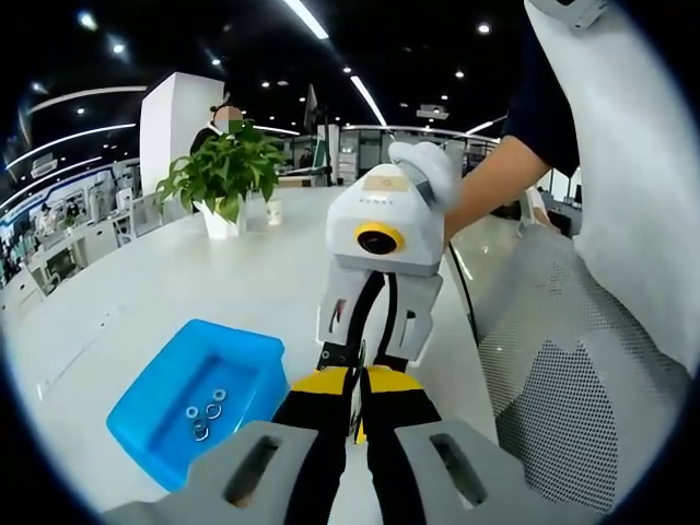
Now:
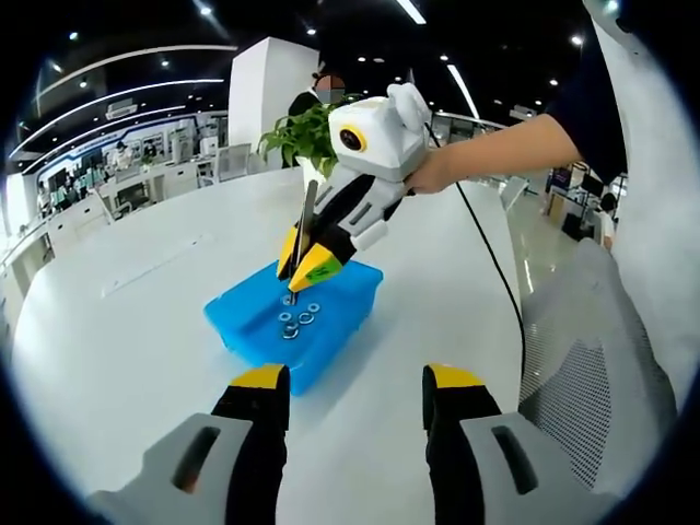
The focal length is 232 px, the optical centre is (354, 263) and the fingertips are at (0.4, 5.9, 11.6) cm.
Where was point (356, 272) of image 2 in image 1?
[252, 346]
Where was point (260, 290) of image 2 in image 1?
[163, 380]
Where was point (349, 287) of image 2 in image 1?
[251, 363]
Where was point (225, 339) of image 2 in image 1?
[134, 455]
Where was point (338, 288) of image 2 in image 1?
[239, 365]
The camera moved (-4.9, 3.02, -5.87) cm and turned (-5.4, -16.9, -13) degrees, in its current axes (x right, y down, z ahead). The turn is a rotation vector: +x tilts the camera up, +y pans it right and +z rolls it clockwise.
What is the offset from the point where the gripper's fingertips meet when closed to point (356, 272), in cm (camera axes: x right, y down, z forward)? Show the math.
Same point in image 1: (252, 346)
Lens distortion: too large to triangulate
Depth: about 28.0 cm
Right of the camera = (x - centre x) * depth / focal length = (356 - 354) * 28.0 / 232 = 0.2 cm
Down from the camera = (y - centre y) * depth / focal length = (272 - 263) * 28.0 / 232 = 1.1 cm
Offset = (right, down, depth) - fingertips = (0.2, 1.1, 28.0) - (0.4, 5.9, 11.6) = (-0.2, -4.8, 16.4) cm
Between the fingers? no
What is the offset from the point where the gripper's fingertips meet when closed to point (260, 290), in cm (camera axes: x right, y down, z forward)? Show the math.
Same point in image 1: (163, 380)
Lens distortion: too large to triangulate
Depth: about 25.3 cm
Right of the camera: about -10.9 cm
Down from the camera: about 3.1 cm
Offset = (right, down, depth) - fingertips = (-10.9, 3.1, 25.3) - (0.4, 5.9, 11.6) = (-11.3, -2.8, 13.7) cm
Between the fingers? no
